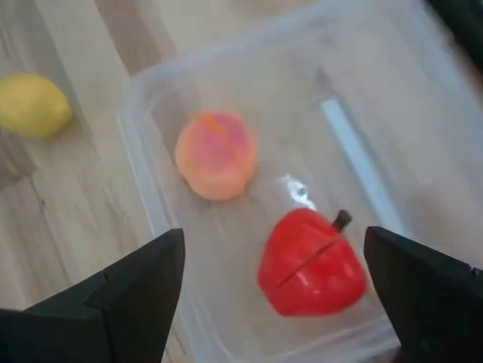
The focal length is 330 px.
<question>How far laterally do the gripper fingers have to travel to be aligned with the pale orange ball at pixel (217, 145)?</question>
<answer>The side offset from the fingertips to the pale orange ball at pixel (217, 145) works out to 2.6 cm left.</answer>
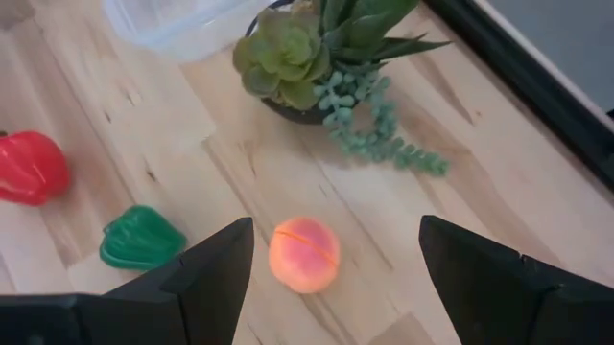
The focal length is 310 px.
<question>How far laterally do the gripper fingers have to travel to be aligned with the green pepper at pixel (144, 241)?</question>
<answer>The side offset from the fingertips to the green pepper at pixel (144, 241) works out to 13.0 cm left.</answer>
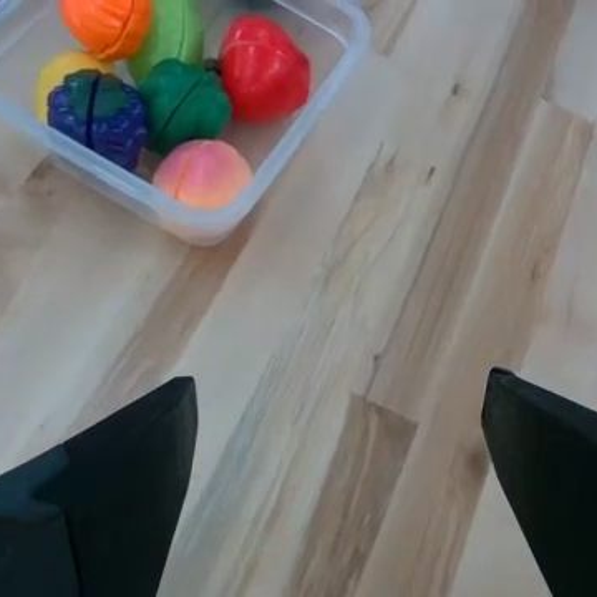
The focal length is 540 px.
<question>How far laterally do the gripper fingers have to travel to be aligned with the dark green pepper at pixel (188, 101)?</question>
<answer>The side offset from the fingertips to the dark green pepper at pixel (188, 101) works out to 6.3 cm left.</answer>
